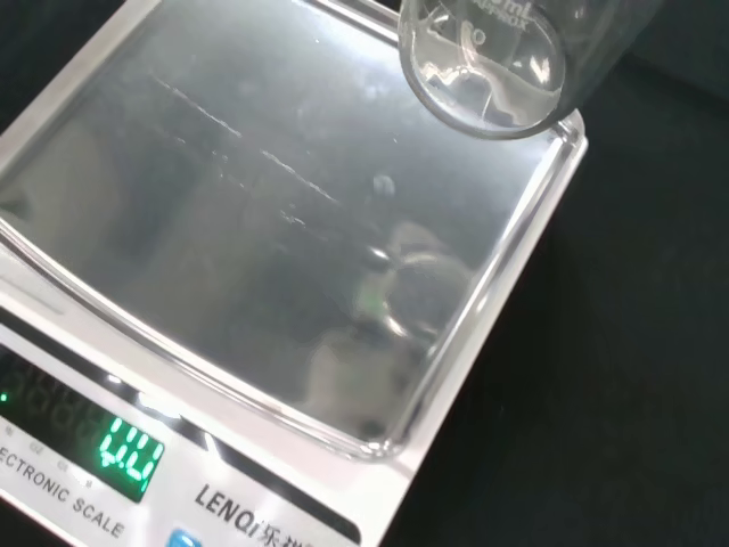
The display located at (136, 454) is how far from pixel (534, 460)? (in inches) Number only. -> 6.3
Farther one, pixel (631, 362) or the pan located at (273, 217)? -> pixel (631, 362)
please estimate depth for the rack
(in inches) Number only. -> not in the image
